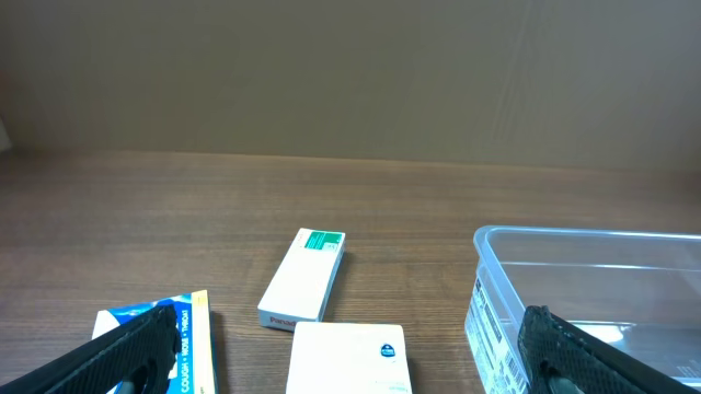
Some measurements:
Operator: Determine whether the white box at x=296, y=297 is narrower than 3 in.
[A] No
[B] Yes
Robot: [B]
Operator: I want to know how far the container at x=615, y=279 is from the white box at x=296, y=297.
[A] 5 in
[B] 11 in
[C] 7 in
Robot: [B]
